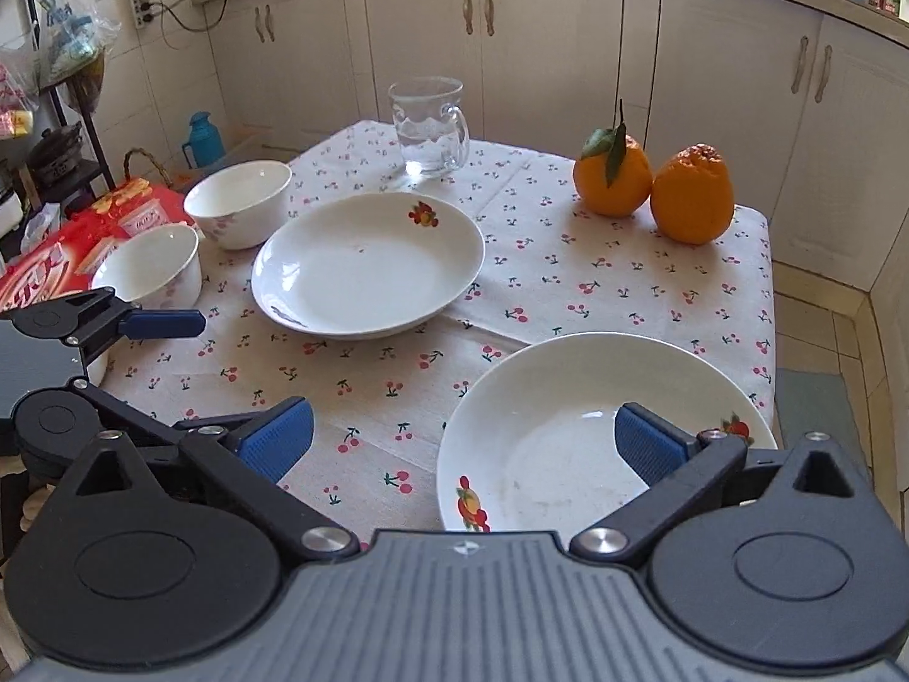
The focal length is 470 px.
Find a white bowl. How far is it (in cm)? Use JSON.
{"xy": [241, 222], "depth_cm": 38.0}
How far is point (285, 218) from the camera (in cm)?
43.1
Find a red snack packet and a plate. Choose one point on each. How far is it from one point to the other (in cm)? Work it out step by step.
Red snack packet: at (63, 265), depth ≈ 47.5 cm
Plate: at (371, 265), depth ≈ 39.4 cm
Gap in the image plane ≈ 48.1 cm
Depth gap = 47.5 − 39.4 = 8.1 cm
Straight-line distance = √(gap in the image plane² + depth gap²) = √(48.1² + 8.1²) = 48.8 cm
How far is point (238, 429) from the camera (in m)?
0.103
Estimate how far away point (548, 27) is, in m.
1.015
